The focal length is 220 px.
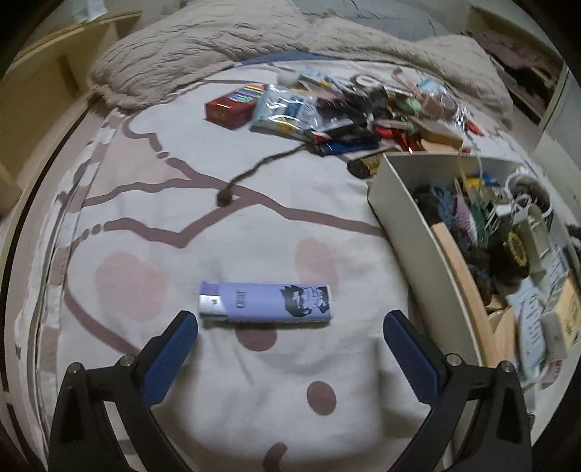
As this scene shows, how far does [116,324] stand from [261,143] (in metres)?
0.208

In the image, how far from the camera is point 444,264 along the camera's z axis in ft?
0.335

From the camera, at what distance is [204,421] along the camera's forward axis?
0.297 feet

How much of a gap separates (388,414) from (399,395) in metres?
0.014

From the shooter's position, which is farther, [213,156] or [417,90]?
[417,90]

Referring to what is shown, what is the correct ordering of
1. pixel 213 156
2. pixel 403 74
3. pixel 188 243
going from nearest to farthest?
pixel 188 243 < pixel 213 156 < pixel 403 74

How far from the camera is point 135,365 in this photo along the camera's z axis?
0.060m

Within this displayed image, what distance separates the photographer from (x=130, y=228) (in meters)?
0.145

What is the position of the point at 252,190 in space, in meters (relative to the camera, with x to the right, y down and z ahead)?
(-0.029, -0.048, 0.175)

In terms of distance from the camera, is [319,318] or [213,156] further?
[213,156]

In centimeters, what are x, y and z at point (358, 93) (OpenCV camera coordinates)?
(9.8, -21.7, 24.5)

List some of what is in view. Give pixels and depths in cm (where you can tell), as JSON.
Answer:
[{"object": "purple lighter", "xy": [265, 302], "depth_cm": 11.8}, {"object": "red box", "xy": [232, 105], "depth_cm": 21.8}, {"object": "white box", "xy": [410, 232], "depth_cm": 13.1}, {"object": "dark cord", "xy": [254, 171]}]

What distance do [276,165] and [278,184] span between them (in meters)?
0.028

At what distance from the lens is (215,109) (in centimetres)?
22.0

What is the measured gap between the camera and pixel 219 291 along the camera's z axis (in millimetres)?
118

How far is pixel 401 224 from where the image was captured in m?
0.142

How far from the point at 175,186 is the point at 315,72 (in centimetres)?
26.0

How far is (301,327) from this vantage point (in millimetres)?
126
